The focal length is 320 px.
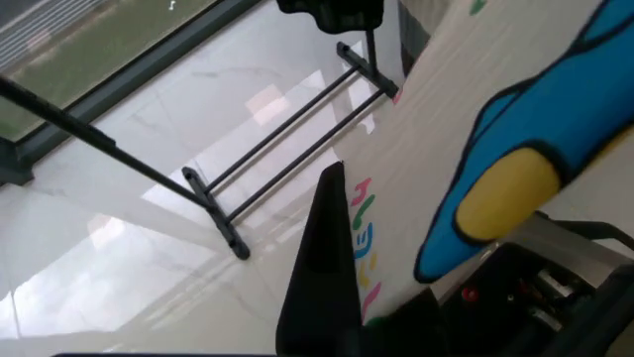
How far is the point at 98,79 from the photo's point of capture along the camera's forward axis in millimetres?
1298

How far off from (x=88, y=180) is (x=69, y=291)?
41.2 cm

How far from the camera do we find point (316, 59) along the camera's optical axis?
124.5 centimetres

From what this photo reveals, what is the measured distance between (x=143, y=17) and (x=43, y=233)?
90.0cm

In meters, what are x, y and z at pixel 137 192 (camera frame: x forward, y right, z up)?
(1.195, -0.647, -0.050)

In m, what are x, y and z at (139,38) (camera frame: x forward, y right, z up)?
(1.279, -0.687, 0.559)

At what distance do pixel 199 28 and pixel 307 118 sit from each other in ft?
2.17

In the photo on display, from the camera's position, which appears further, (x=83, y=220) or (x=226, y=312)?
(x=83, y=220)

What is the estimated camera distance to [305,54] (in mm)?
1265

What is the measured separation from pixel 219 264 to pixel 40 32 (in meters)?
0.99

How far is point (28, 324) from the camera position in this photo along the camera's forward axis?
1079mm

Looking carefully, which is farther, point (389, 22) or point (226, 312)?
point (389, 22)

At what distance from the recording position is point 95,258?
1125 mm

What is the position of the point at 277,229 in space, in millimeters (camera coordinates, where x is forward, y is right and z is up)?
(1024, -110, -158)

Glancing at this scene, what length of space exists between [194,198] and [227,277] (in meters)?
0.26

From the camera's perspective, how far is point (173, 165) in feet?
3.96

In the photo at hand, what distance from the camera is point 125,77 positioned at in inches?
53.07

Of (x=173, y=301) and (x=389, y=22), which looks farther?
(x=389, y=22)

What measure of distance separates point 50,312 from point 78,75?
867 mm

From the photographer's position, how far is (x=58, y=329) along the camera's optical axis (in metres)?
1.05

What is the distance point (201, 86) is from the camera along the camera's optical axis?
1320 mm
